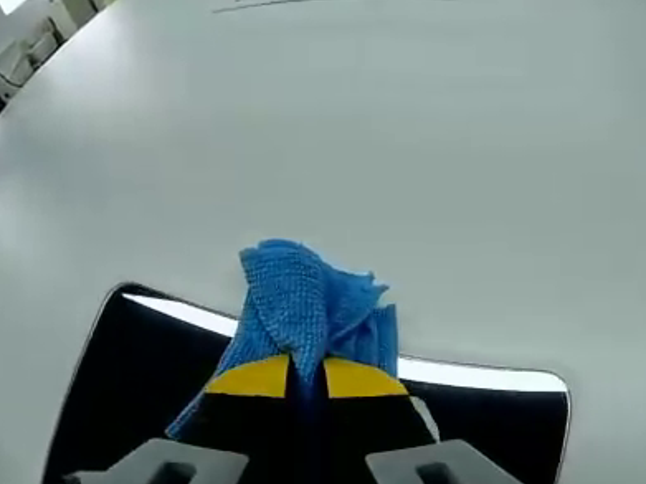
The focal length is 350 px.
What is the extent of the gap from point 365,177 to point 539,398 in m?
0.140

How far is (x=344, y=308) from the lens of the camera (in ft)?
0.395

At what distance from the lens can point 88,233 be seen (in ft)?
0.661

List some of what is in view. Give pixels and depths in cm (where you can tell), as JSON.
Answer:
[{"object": "cloth", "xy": [301, 298], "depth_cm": 11.5}, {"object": "mirror", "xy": [136, 382]}]

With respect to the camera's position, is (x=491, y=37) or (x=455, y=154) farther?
(x=491, y=37)

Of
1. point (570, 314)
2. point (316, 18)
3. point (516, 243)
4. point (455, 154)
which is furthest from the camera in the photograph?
point (316, 18)

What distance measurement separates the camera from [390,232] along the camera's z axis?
0.542 feet

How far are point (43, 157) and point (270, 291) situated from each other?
0.330 meters

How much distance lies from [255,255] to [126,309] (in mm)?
95

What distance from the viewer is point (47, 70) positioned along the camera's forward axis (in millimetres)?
455

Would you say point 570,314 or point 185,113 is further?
point 185,113

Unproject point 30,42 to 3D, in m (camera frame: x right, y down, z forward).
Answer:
(-3.592, -2.401, 2.599)

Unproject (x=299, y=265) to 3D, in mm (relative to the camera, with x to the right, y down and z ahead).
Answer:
(-8, 8, 121)

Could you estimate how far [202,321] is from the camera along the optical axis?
0.154 metres

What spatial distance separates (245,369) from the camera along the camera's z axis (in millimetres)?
97

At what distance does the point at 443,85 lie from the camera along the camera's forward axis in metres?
0.211

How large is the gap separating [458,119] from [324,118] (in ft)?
0.281

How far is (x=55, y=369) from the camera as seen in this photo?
15.3cm
